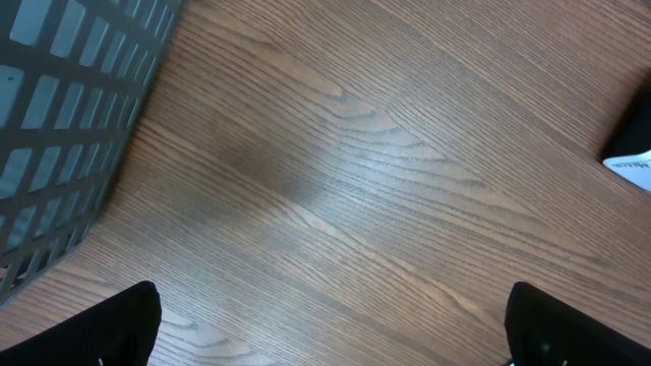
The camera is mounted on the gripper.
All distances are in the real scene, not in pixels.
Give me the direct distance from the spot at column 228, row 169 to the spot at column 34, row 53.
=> About 193 mm.
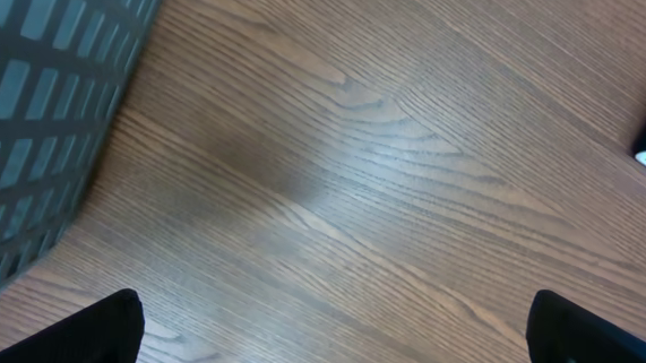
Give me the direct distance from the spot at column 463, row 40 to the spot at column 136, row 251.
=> About 353 mm.
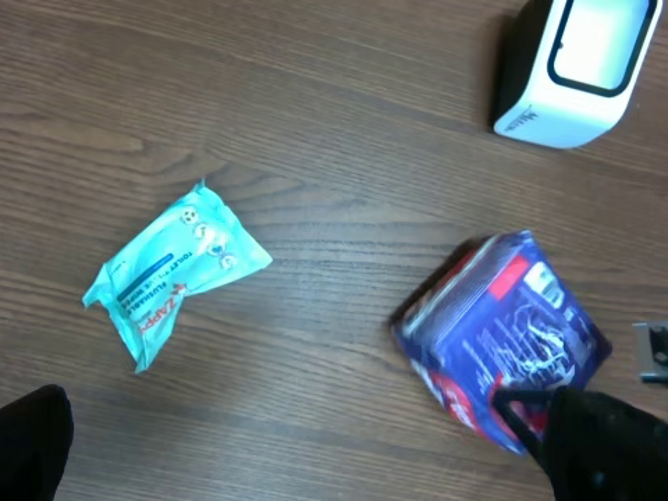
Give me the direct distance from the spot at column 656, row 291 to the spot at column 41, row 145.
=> About 554 mm.
